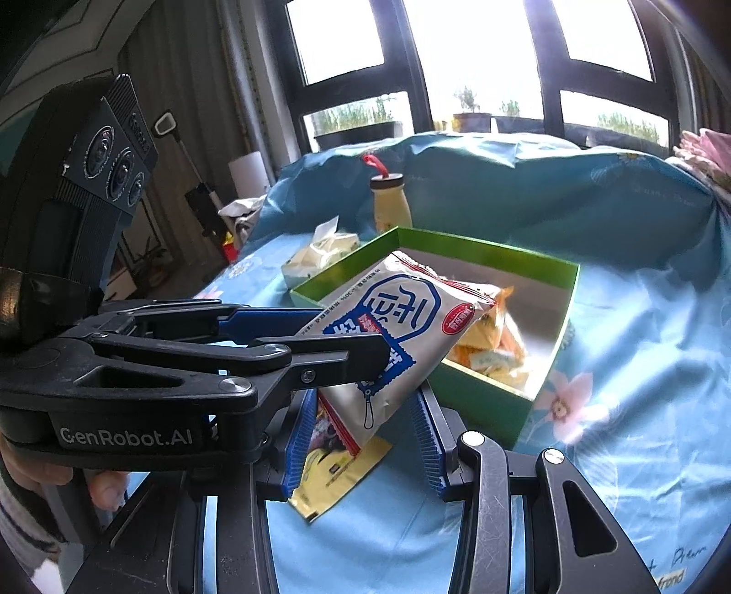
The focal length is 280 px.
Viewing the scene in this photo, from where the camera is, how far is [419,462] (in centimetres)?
19.5

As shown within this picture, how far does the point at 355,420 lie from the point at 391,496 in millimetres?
117

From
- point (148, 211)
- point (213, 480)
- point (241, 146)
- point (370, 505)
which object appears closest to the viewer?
point (213, 480)

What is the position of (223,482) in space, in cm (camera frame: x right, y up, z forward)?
(-3.6, -4.3, 5.6)

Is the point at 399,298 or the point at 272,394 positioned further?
the point at 399,298

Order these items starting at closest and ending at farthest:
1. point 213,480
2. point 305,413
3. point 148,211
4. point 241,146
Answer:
point 213,480 < point 305,413 < point 241,146 < point 148,211

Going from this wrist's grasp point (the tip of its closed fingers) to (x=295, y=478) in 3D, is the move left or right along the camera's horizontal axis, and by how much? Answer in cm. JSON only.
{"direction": "left", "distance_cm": 2.2}

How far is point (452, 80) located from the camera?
88.1 centimetres

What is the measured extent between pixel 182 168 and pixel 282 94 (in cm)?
89.8

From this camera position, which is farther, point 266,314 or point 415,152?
point 415,152

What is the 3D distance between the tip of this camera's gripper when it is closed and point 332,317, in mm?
41

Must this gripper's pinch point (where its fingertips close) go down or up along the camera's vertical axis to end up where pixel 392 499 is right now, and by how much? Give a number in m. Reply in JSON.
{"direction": "down", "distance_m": 0.100}

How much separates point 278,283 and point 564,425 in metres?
0.463

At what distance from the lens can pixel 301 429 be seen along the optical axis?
3.39 inches

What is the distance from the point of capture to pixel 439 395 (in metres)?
0.211

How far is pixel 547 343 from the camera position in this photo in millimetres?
256

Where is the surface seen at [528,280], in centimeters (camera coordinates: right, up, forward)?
(20.1, 3.9, 29.9)

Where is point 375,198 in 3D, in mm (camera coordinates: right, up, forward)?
(22, 206, 482)

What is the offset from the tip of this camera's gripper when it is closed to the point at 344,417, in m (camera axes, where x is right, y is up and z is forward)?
(-0.009, -0.006, -0.019)

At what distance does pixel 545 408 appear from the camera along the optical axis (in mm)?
199

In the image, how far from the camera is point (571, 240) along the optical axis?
1.245 ft

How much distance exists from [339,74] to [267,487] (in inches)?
58.97

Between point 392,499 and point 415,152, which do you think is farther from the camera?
point 415,152

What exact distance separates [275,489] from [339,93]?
4.858ft

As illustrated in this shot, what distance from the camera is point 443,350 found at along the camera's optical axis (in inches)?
4.41

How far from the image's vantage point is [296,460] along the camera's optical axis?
0.077 meters

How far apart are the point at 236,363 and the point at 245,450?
2.4cm
